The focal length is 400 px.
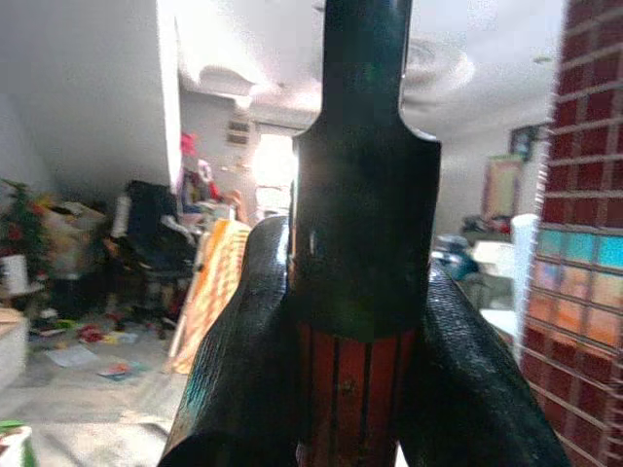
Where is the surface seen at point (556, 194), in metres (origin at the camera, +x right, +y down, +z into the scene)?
(0.376, -0.061, 0.619)

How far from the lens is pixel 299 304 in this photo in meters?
0.06

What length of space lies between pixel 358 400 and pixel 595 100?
67.5 cm

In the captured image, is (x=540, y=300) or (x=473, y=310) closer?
(x=473, y=310)

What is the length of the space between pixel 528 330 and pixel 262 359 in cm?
70.2

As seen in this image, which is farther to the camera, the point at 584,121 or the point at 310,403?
the point at 584,121

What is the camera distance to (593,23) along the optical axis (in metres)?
0.58

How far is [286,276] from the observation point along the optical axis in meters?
0.07

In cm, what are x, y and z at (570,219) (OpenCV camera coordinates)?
(37.9, -2.0, 58.9)

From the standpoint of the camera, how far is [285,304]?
6.3cm

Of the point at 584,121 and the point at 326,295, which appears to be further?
the point at 584,121

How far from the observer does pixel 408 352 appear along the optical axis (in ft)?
0.20

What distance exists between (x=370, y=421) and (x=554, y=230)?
2.171 ft

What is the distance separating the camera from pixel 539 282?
0.63 meters

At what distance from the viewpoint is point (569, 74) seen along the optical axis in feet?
2.00

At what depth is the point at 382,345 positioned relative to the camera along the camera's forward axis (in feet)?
0.20

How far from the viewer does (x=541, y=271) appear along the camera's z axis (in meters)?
0.63

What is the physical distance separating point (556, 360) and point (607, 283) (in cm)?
13.9

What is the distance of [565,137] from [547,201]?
101mm

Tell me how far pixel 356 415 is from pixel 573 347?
62.7 centimetres

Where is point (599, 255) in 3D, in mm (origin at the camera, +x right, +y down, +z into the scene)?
(387, 31, 541)
